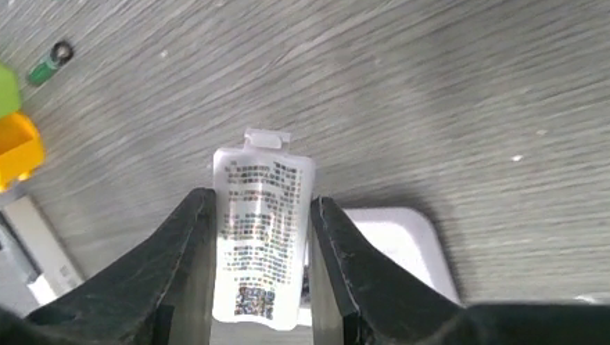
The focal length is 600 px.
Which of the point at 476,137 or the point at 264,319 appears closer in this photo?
the point at 264,319

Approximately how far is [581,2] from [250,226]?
0.324 ft

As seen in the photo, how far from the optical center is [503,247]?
0.641 ft

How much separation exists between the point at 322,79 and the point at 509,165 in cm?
6.8

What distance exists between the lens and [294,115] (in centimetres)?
22.2

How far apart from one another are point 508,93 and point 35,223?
33.9 cm

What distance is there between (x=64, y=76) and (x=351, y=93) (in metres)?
0.177

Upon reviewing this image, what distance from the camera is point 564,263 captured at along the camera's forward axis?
0.609 feet

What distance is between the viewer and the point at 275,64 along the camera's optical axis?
0.708ft

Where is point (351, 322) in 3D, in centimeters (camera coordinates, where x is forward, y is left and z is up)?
(7.4, -0.5, -1.8)

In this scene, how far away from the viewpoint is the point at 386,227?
202 millimetres

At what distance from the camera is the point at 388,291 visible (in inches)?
3.40

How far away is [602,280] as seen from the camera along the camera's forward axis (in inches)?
7.12

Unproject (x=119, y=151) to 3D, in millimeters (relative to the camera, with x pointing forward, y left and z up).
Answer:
(307, 97, 11)

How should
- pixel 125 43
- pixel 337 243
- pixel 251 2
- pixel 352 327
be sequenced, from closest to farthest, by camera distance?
1. pixel 352 327
2. pixel 337 243
3. pixel 251 2
4. pixel 125 43

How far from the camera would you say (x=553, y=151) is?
171 mm

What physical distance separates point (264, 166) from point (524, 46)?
77mm

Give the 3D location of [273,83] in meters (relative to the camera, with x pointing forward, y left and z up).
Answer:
(0.221, 0.012, 0.033)

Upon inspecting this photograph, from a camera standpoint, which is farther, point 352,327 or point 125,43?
point 125,43

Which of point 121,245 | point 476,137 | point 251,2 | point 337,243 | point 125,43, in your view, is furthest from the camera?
point 121,245

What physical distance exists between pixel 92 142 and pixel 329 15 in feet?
0.594

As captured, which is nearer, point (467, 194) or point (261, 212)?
point (261, 212)

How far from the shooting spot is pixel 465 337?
0.041 metres
